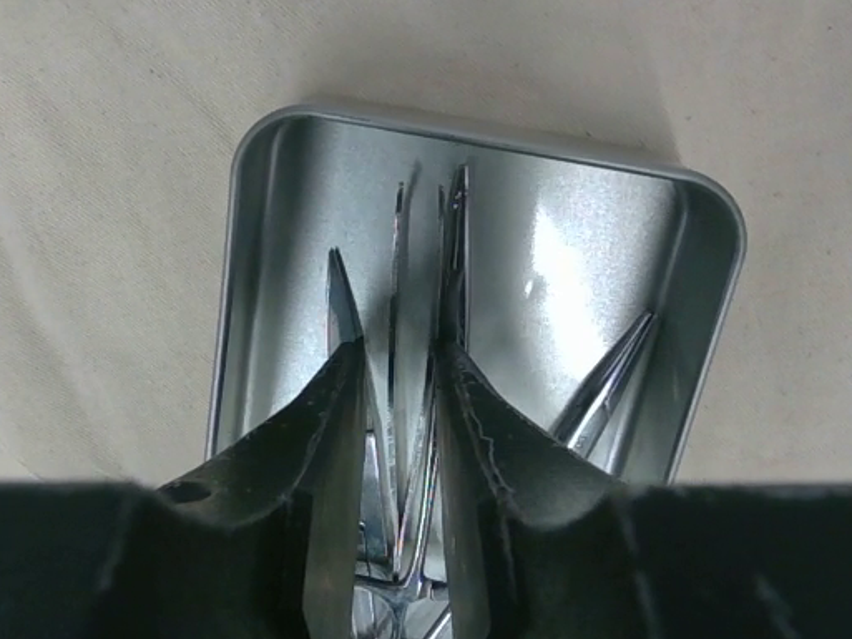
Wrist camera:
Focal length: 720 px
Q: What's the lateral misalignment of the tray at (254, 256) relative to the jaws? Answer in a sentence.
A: Measured left/right from the fingertips, the tray at (254, 256) sits 3.1 cm to the left.
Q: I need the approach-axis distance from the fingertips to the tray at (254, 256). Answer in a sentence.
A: Along where the gripper points, the separation between its tips and the tray at (254, 256) is 1.8 cm.
